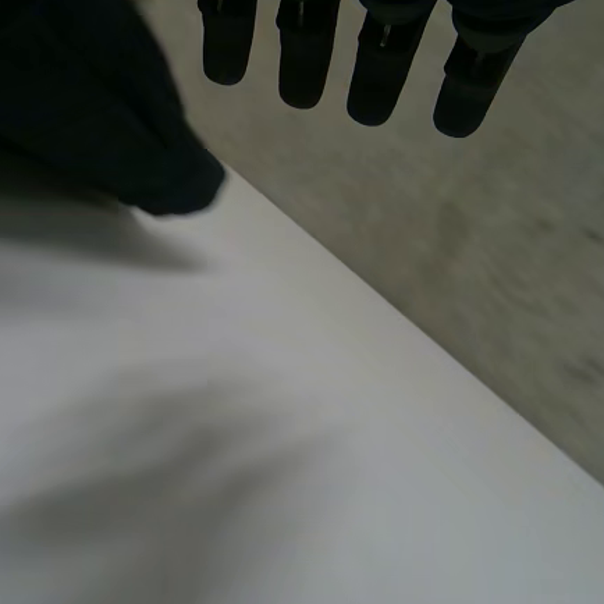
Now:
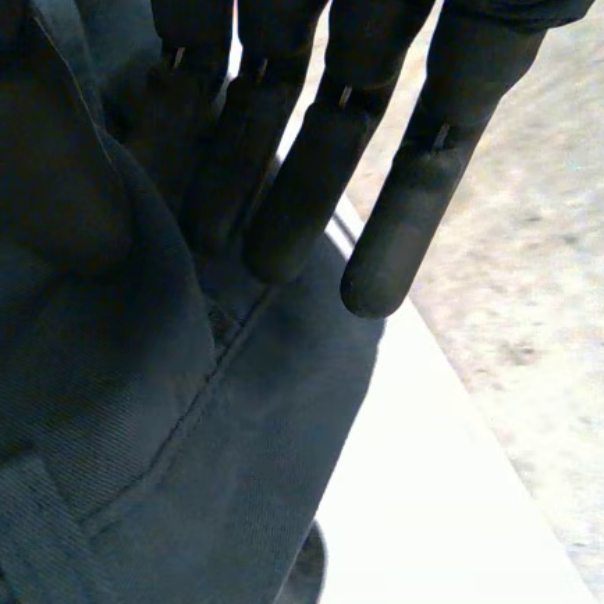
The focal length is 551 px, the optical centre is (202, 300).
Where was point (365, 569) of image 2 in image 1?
out of view
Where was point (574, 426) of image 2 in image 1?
out of view
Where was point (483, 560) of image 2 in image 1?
out of view
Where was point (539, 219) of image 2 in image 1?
[550, 224]
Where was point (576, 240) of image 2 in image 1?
[600, 234]
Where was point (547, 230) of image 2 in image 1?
[564, 233]
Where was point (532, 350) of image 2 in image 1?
[600, 364]
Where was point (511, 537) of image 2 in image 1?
out of view
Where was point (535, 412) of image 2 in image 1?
out of view
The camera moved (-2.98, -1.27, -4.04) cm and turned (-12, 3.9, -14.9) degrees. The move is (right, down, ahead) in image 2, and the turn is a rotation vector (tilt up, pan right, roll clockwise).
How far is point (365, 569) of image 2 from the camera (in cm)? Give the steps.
In image 1: out of view, so can't triangulate
Depth by eye ≈ 39.5 cm
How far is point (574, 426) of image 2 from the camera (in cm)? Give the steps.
In image 1: out of view, so can't triangulate
Depth by eye ≈ 54.2 cm
